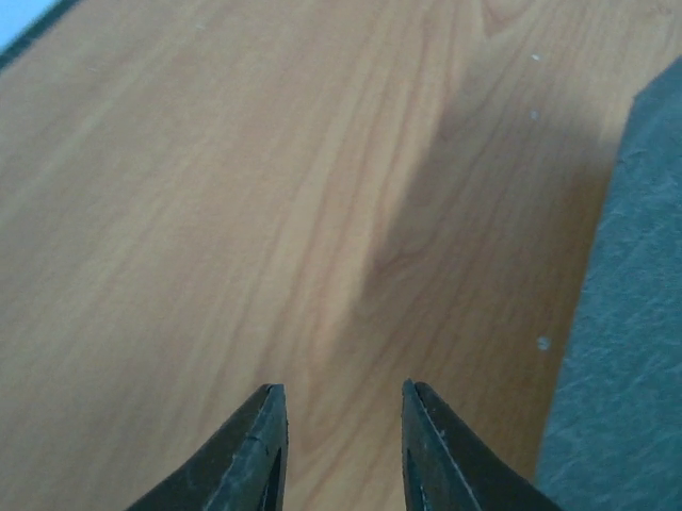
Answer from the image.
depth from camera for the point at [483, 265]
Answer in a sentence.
The estimated depth of the point at [483, 265] from the camera is 15.6cm.
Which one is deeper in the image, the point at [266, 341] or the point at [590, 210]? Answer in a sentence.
Between the point at [590, 210] and the point at [266, 341], the more distant from the lens is the point at [590, 210].
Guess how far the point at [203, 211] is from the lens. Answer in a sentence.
The distance between the lens and the point at [203, 211] is 16.3cm.
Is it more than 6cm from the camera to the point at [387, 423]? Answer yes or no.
yes
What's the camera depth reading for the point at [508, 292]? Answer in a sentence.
The point at [508, 292] sits 15.2cm from the camera.
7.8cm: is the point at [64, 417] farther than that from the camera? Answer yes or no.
yes
